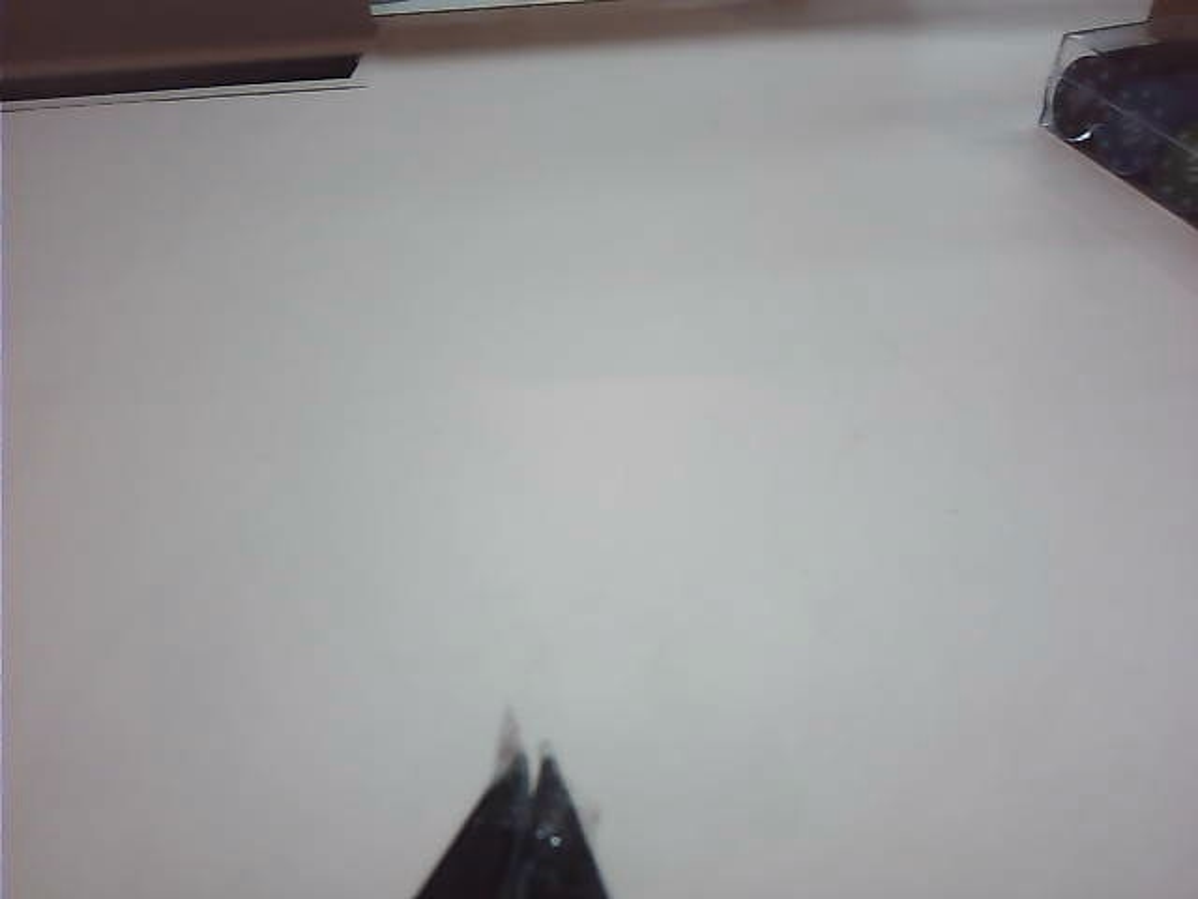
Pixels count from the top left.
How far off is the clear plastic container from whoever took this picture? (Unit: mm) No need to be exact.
Roughly 408mm.

